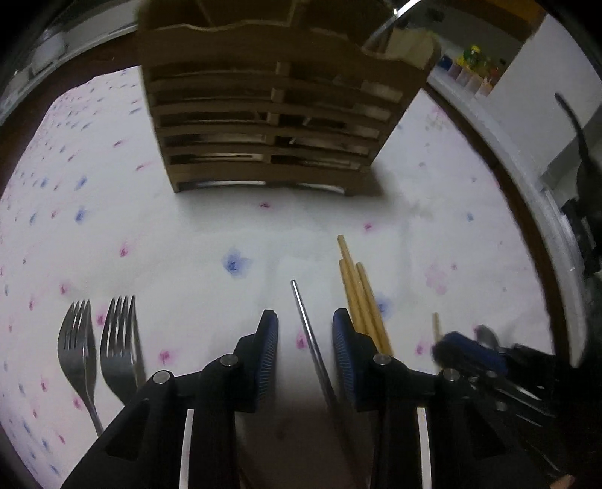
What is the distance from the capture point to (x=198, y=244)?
135 mm

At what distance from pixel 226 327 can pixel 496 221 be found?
32.9 cm

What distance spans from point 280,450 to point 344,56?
0.660 feet

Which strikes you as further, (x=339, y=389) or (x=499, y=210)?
(x=499, y=210)

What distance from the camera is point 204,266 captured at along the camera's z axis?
0.130m

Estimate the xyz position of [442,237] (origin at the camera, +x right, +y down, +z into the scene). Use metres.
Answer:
(0.129, -0.011, 0.185)

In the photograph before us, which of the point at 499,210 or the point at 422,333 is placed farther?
the point at 499,210

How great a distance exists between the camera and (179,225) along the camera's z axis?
5.40 inches

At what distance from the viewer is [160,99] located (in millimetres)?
85

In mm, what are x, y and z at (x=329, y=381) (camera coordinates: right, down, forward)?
(16, 74, 117)

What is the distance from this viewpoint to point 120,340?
9.8cm

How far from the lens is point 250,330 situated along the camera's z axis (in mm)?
121

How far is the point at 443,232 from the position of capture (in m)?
0.189

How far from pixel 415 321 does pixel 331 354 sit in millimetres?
66

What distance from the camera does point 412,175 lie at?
21.4 cm

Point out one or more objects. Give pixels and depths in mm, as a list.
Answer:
- thin metal rod (307,324): 129 mm

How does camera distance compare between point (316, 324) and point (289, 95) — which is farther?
point (316, 324)

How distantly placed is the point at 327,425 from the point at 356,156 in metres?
0.162
